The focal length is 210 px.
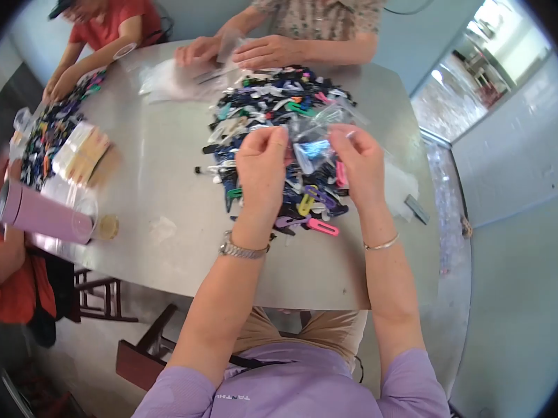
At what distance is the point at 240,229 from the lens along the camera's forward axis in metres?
0.253

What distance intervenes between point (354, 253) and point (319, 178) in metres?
0.164

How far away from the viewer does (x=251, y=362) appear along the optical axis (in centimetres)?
34.6

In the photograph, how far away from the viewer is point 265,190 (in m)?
0.246

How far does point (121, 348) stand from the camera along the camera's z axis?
45.7 cm

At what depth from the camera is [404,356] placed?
19.0 cm

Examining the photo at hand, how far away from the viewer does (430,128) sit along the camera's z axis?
1.759 meters

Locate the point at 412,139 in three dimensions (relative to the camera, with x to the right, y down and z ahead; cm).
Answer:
(33.3, -17.8, 43.9)

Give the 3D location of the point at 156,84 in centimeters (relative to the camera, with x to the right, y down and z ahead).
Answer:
(-30.4, -31.8, 40.4)

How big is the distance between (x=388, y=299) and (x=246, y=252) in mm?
217

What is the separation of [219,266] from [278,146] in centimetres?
16.7

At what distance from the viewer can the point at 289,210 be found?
33.9cm

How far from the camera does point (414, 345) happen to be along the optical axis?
21.2 cm

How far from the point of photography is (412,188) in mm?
391

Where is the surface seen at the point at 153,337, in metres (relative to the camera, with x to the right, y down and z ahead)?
(-0.423, 0.427, 0.529)

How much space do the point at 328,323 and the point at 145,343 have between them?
24.17 inches
